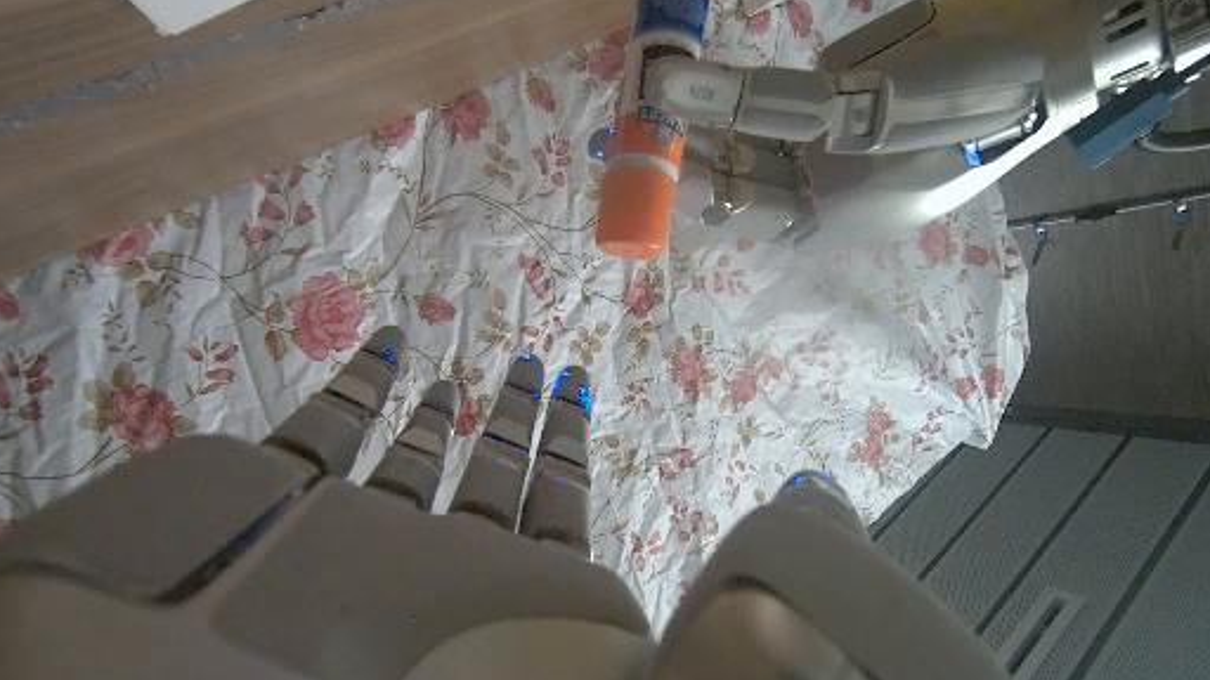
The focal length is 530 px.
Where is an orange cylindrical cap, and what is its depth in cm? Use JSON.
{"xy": [636, 197], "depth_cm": 19.1}
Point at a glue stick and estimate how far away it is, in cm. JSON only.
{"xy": [648, 145], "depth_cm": 18.9}
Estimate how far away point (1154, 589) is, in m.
1.298
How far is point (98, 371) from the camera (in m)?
0.497
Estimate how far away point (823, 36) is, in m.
0.822
